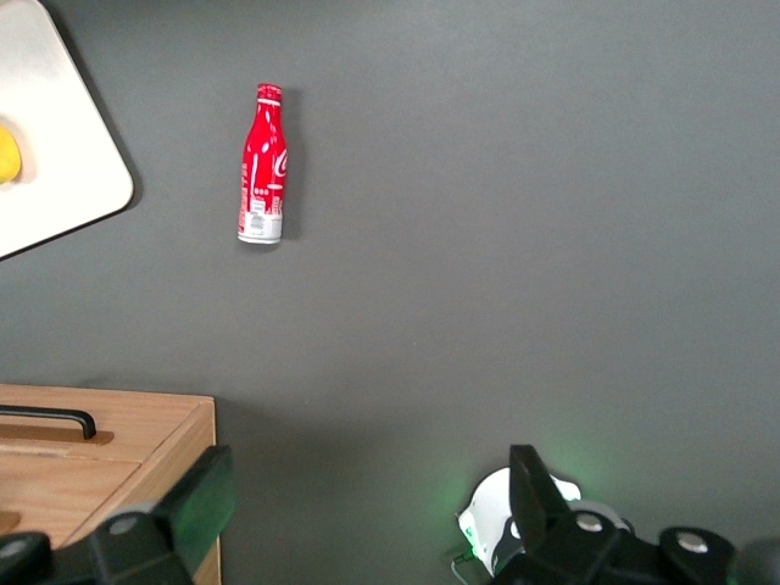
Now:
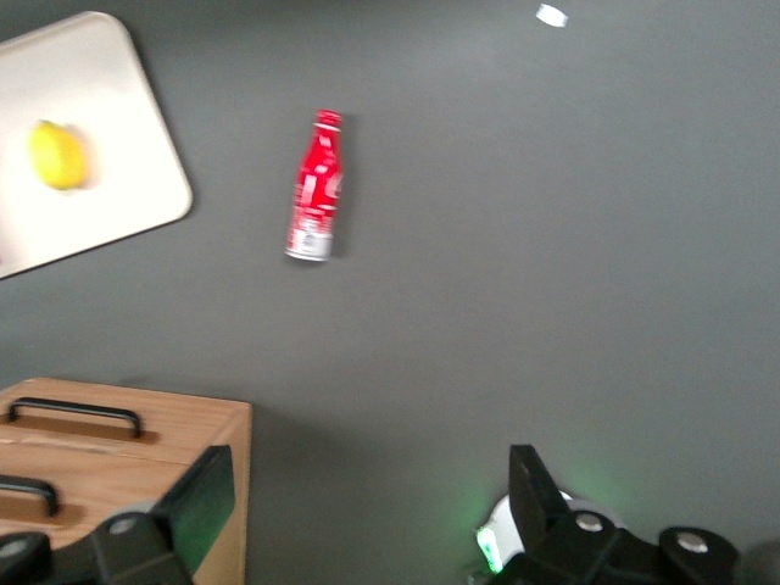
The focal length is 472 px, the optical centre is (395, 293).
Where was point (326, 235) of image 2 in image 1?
[275, 216]
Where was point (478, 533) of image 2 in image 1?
[459, 517]
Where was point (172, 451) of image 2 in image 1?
[126, 450]
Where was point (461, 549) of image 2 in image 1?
[443, 535]
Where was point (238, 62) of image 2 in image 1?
[171, 39]
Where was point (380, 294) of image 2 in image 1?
[340, 275]
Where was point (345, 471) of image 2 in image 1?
[317, 461]
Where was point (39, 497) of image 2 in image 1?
out of view
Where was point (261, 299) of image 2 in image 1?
[216, 288]
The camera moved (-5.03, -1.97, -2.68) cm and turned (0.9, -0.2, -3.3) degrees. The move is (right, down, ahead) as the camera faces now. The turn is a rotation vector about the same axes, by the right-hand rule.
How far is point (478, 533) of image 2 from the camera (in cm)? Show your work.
In image 1: (459, 517)
Lens distortion: small
With the camera's turn undone = (459, 517) rotated by (-0.9, 0.2, 3.3) degrees = (448, 530)
Shift in x = 448 - 478 = -30 px
Pixels from centre = 448 - 395 = 53 px
Depth = (focal length * move right - pixels from centre * move ahead) / shift = (472 * (-5.03) - 53 * (-2.68)) / (-30) = (-2374.16 - (-142.04)) / (-30) = -2232.12 / (-30) = 74.4 cm
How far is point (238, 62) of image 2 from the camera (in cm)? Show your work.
In image 1: (171, 39)
Lens distortion: small
With the camera's turn undone = (171, 39) rotated by (-0.9, 0.2, 3.3) degrees = (190, 37)
Shift in x = 190 - 238 = -48 px
Pixels from centre = 190 - 395 = -205 px
Depth = (focal length * move right - pixels from centre * move ahead) / shift = (472 * (-5.03) - (-205) * (-2.68)) / (-48) = (-2374.16 - 549.4) / (-48) = -2923.56 / (-48) = 60.9 cm
